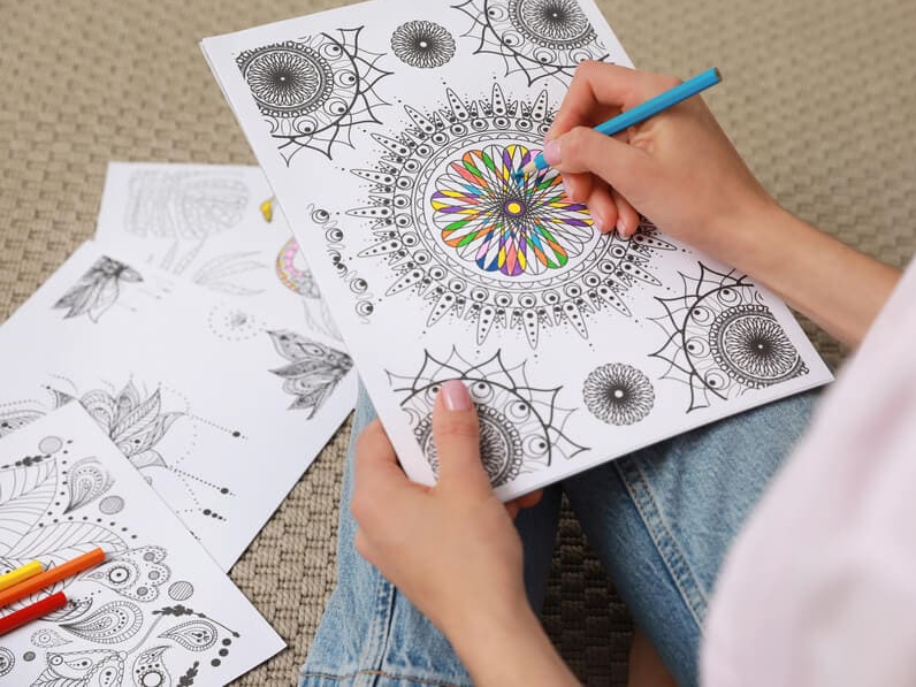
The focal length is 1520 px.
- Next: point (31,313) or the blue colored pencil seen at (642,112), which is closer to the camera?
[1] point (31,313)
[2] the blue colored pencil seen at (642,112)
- [2]
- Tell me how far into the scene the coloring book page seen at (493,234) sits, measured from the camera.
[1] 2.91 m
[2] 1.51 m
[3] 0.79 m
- [3]
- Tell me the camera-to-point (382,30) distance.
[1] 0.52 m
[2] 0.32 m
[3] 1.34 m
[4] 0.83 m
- [4]
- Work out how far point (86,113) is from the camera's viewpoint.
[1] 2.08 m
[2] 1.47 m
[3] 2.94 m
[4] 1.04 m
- [4]
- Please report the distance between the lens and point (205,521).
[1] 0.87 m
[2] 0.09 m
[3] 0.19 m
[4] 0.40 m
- [1]
